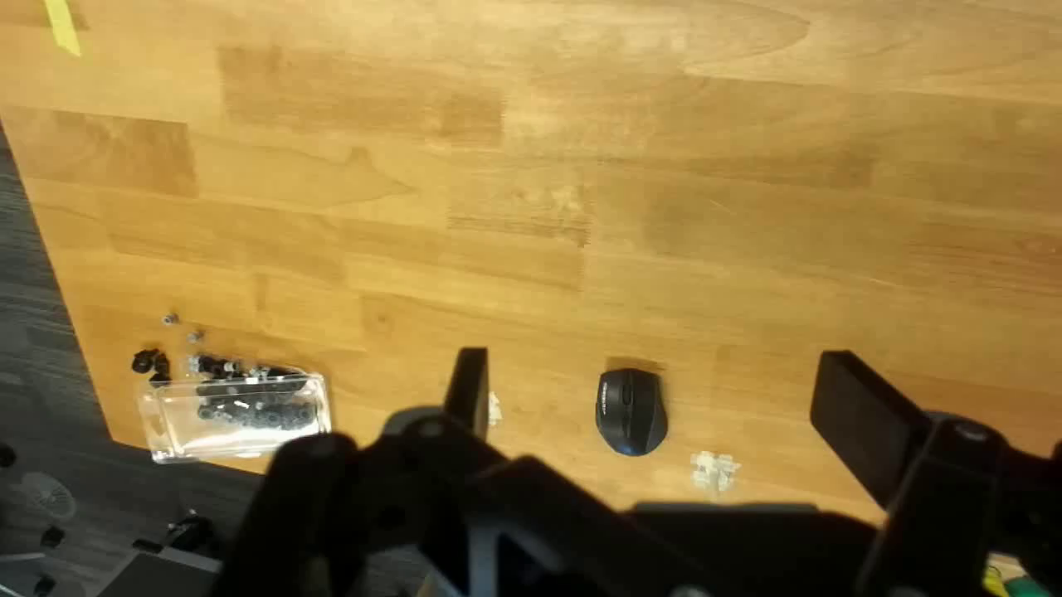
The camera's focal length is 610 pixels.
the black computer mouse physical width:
6.5 cm
